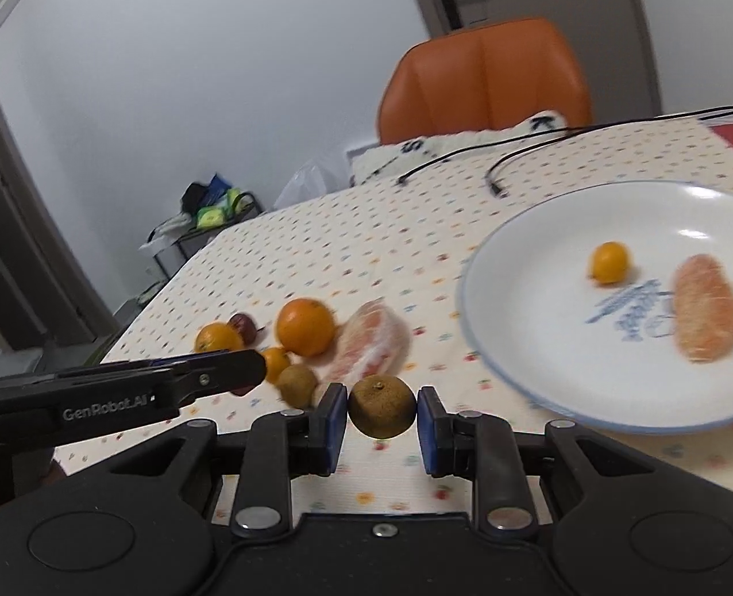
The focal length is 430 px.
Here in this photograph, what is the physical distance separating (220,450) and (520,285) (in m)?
0.21

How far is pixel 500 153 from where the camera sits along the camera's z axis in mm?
504

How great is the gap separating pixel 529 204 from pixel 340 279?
0.598 feet

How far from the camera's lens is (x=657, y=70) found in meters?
1.24

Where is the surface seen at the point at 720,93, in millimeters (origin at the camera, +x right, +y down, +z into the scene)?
(1053, -613, 837)

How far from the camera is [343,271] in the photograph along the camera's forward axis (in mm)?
386

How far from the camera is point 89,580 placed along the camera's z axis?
37mm

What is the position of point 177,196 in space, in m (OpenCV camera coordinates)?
(-1.022, -0.538, 2.104)

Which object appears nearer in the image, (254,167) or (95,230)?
(254,167)

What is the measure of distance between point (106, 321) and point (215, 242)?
244.8 cm

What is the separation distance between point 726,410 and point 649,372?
0.199 ft

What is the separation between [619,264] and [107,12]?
2439 mm

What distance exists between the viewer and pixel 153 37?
5.220 ft

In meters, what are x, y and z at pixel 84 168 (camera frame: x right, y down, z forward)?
(-1.716, -0.769, 2.100)

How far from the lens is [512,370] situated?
0.579 feet

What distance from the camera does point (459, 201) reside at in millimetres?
421

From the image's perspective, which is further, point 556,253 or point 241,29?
point 241,29

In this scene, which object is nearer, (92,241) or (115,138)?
(115,138)

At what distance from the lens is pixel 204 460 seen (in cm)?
7.8

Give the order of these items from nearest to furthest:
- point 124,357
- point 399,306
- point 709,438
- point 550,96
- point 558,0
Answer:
1. point 709,438
2. point 399,306
3. point 124,357
4. point 550,96
5. point 558,0

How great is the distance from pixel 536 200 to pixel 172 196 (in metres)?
2.17

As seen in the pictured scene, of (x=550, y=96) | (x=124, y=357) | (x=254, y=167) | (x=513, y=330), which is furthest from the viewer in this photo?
(x=254, y=167)

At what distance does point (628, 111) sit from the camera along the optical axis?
4.602 feet
